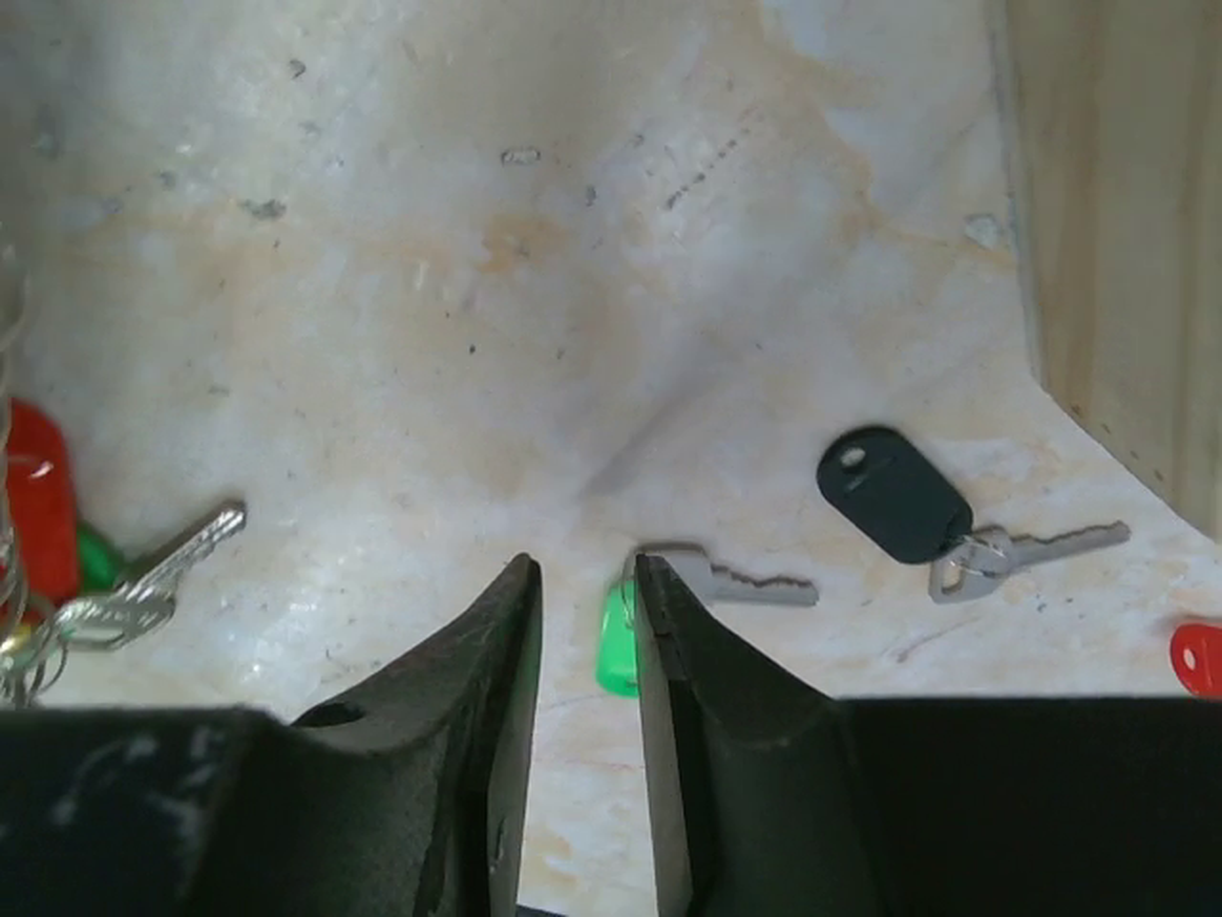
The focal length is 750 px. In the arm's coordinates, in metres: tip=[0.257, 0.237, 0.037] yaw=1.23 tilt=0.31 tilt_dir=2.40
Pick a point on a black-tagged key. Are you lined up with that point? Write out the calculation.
Black-tagged key: pixel (875, 478)
Going straight down, the gripper lands at: (581, 501)
Error right in the image ≈ 0.068 m
Error up in the image ≈ 0.003 m
Image right, in the arm's axes = (cos(yaw), sin(yaw)) = (cos(1.23), sin(1.23)) = (0.334, 0.942)
Image up, in the arm's axes = (-sin(yaw), cos(yaw)) = (-0.942, 0.334)
Move = error right × image right + error up × image up = 0.068 × (0.334, 0.942) + 0.003 × (-0.942, 0.334) = (0.020, 0.065) m
Target = tip + move = (0.257, 0.237) + (0.020, 0.065) = (0.277, 0.302) m
Length of the move = √(0.020² + 0.065²) = 0.068 m
Lined up (within 0.02 m)? 0.068 ≥ 0.02, so no
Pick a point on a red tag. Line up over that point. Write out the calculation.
Red tag: pixel (41, 501)
Going straight down, the gripper lands at: (581, 501)
Error right in the image ≈ -0.103 m
Error up in the image ≈ 0.013 m
Image right, in the arm's axes = (cos(yaw), sin(yaw)) = (cos(1.23), sin(1.23)) = (0.334, 0.942)
Image up, in the arm's axes = (-sin(yaw), cos(yaw)) = (-0.942, 0.334)
Move = error right × image right + error up × image up = -0.103 × (0.334, 0.942) + 0.013 × (-0.942, 0.334) = (-0.047, -0.093) m
Target = tip + move = (0.257, 0.237) + (-0.047, -0.093) = (0.210, 0.144) m
Length of the move = √((-0.047)² + (-0.093)²) = 0.104 m
Lined up to begin with (within 0.02 m)? 0.104 ≥ 0.02, so no
